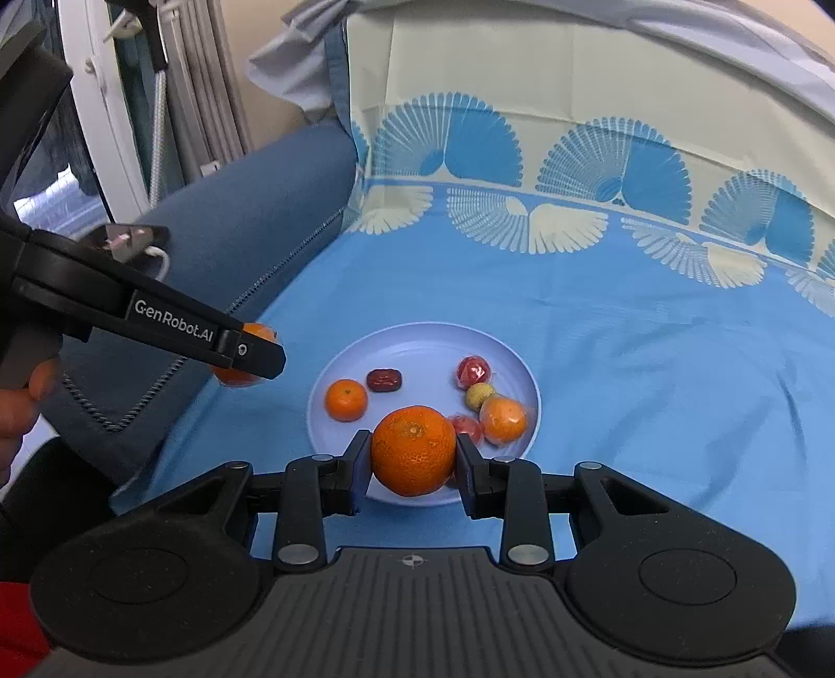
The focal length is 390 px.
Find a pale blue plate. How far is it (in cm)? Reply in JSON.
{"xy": [427, 351], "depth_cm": 38.9}
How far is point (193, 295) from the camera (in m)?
0.365
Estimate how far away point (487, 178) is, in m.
0.610
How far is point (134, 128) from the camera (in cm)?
67.8
